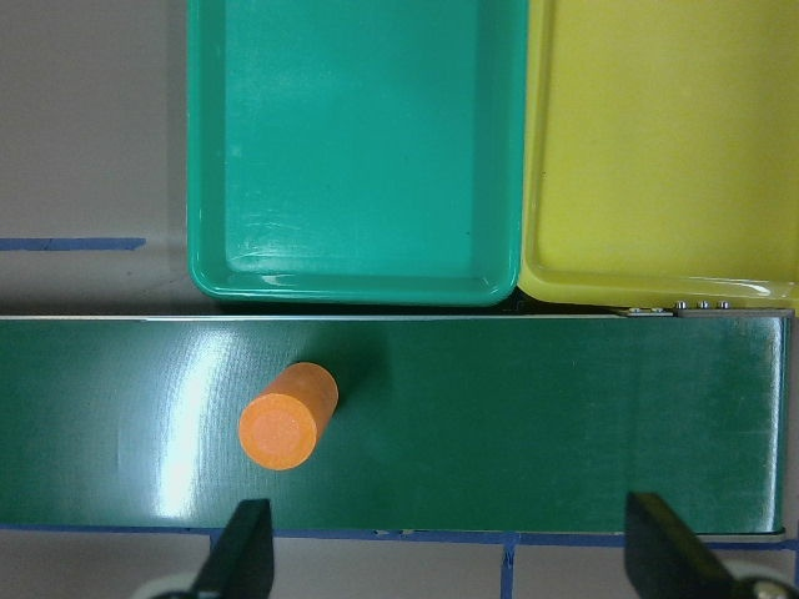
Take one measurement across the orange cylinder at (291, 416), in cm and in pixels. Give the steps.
Real size ≈ 4.0 cm
Opposite edges: (264, 389), (317, 442)
Apparent size = √((317 − 264)² + (442 − 389)²) = 75 px
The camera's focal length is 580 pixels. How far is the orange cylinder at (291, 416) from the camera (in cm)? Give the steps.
Distance from the camera = focal length × real size / apparent size = 580 × 4.0 / 75 = 30.9 cm
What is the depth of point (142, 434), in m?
0.41
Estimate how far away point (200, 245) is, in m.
0.45
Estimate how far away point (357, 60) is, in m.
0.45
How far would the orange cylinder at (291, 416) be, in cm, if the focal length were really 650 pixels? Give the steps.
Distance from the camera = focal length × real size / apparent size = 650 × 4.0 / 75 = 34.7 cm
